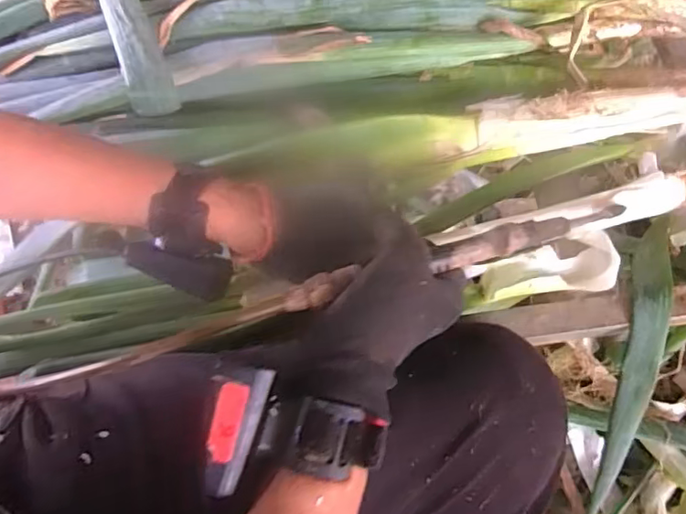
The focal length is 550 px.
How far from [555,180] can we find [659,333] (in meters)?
0.164

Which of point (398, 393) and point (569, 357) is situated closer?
point (398, 393)

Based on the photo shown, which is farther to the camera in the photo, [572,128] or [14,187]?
[572,128]

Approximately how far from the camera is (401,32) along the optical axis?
1.661 ft

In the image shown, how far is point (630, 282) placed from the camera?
0.445 metres

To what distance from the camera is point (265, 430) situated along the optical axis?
0.313m

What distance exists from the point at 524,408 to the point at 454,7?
374mm

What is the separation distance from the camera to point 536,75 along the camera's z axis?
518mm

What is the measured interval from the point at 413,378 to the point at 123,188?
0.225 m

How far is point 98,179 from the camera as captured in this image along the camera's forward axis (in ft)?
1.264

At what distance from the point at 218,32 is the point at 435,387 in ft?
1.192

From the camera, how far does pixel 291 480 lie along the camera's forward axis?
0.973ft

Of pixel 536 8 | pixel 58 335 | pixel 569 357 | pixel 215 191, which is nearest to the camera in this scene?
pixel 215 191

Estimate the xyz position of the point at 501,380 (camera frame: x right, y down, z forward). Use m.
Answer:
(0.106, 0.080, 0.355)

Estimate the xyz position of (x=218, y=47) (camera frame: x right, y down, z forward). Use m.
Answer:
(-0.104, -0.186, 0.500)

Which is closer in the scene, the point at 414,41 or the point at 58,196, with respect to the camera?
the point at 58,196

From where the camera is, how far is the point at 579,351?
26.32 inches

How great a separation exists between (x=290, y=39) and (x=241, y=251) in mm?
211

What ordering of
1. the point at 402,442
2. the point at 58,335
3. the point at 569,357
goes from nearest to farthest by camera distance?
the point at 402,442 < the point at 58,335 < the point at 569,357

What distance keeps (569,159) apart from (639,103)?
3.22 inches

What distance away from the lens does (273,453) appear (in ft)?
1.019

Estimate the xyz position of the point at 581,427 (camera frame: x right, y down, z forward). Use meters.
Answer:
(0.304, 0.215, 0.674)

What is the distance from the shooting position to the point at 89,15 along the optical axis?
562 millimetres
